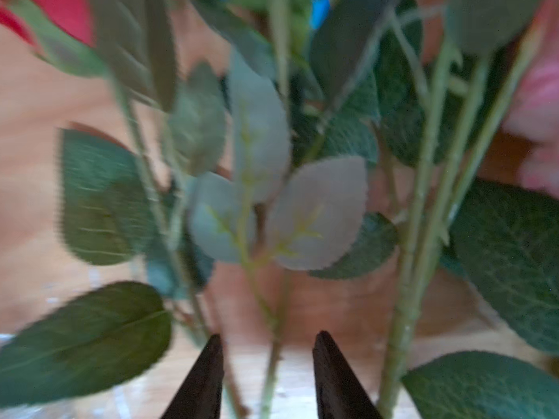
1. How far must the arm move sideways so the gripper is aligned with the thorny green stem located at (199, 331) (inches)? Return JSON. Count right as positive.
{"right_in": -1.1}
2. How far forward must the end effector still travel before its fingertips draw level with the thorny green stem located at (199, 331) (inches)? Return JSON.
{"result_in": 0.6}
